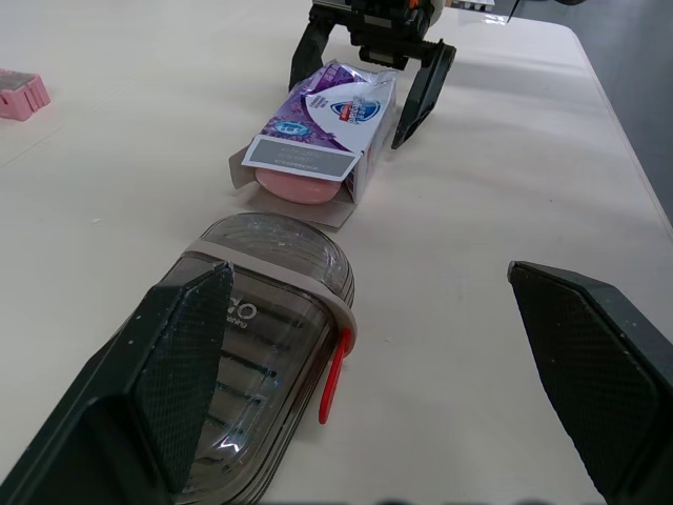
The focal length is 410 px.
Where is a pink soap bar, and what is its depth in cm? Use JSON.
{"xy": [300, 185], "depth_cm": 22.7}
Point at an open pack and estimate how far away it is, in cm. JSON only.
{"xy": [337, 110], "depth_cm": 25.5}
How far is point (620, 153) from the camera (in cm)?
33.2
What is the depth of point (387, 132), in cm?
30.2
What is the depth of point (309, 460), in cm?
15.0
